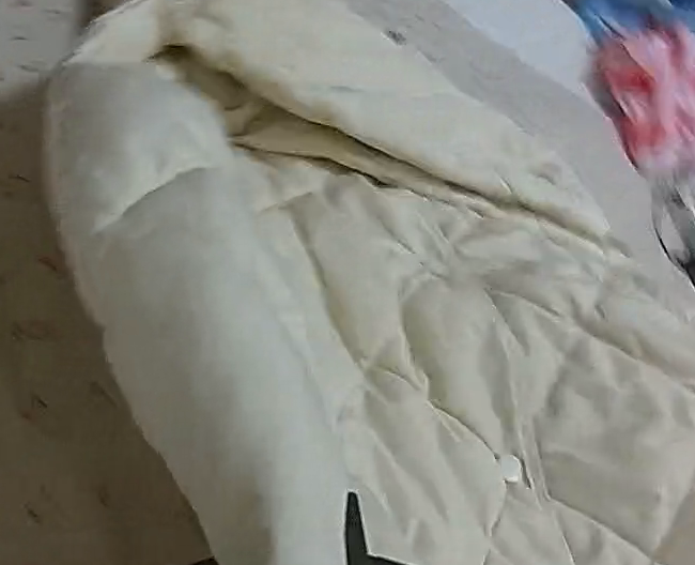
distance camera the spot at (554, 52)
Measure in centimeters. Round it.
102
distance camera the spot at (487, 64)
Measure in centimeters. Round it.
83
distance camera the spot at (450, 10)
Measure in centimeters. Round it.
85
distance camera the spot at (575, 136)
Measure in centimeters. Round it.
90
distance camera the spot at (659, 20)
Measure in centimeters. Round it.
120
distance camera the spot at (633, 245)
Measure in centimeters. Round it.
85
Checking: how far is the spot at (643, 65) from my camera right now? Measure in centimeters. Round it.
103
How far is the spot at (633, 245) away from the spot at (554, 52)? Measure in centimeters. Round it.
37
